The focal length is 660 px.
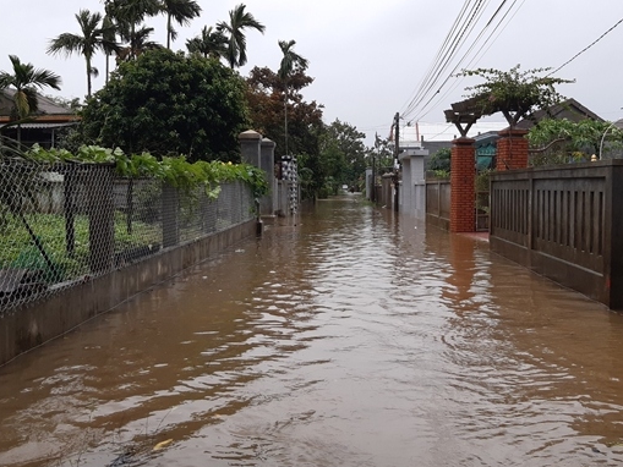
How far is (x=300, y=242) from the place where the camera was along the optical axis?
55.5 feet

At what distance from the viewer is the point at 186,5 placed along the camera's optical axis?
3194 cm

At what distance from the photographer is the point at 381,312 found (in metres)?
7.70

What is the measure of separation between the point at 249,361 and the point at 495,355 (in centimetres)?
212

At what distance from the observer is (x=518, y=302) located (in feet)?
26.9

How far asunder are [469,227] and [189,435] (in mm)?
16150

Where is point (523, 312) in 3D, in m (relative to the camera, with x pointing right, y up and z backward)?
(2.43, -0.90, -7.59)

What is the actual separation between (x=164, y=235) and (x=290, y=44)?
119ft

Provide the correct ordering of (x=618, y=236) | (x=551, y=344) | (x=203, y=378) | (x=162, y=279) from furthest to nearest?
(x=162, y=279) → (x=618, y=236) → (x=551, y=344) → (x=203, y=378)

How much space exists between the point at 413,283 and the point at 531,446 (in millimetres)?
6111

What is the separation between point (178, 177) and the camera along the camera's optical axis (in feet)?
35.9

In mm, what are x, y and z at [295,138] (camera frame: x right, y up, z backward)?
(-1058, 6341, -44152)

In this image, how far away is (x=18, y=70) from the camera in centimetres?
1742

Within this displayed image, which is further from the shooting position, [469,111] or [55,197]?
[469,111]

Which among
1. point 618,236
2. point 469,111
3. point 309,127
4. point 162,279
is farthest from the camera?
point 309,127

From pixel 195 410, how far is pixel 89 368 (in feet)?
4.66

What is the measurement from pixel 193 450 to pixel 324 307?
170 inches

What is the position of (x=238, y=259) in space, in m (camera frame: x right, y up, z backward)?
(-1.45, -0.52, -13.24)

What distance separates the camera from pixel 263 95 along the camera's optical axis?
4087 centimetres

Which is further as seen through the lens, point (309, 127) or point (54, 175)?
point (309, 127)

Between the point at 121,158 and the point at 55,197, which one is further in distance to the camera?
the point at 121,158

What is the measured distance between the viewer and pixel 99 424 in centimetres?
419

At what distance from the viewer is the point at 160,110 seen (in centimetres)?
2165
